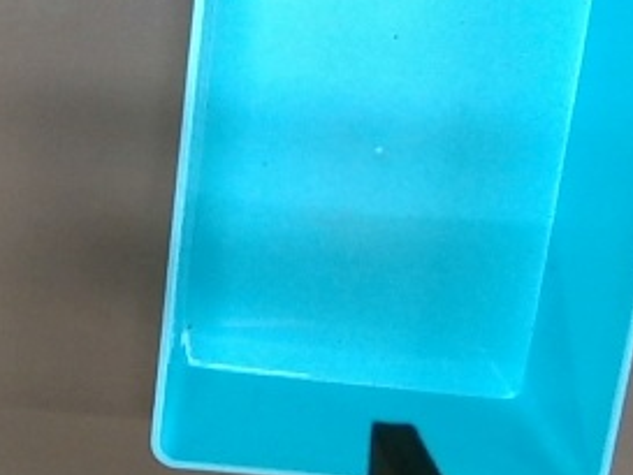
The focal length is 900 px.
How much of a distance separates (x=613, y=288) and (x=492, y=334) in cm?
10.7

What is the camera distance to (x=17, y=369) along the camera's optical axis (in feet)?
1.86

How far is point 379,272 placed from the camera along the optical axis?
574 mm

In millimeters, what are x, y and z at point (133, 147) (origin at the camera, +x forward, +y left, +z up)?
(534, 111, 54)

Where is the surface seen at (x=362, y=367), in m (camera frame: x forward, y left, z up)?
(0.591, -0.027, -0.080)

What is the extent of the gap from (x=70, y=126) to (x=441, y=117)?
22.3 centimetres

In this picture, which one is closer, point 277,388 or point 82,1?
point 82,1

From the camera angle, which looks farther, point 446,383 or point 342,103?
point 446,383

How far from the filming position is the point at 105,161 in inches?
21.04

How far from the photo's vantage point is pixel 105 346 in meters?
0.57

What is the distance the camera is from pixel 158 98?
52.7 cm

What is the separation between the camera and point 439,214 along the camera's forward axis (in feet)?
1.86

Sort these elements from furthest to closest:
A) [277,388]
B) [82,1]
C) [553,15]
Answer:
[277,388] → [553,15] → [82,1]

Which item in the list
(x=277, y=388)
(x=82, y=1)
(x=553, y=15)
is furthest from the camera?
(x=277, y=388)

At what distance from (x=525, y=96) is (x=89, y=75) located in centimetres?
26.0

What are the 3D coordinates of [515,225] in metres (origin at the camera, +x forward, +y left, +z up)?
(0.574, -0.119, 0.009)

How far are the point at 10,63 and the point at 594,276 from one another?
1.156 feet

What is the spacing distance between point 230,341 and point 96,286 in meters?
0.09

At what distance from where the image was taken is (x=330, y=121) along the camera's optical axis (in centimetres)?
54.3

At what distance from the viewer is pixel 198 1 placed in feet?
1.37

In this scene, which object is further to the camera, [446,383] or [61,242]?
[446,383]

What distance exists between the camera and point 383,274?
0.57 m

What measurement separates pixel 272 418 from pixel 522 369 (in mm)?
166
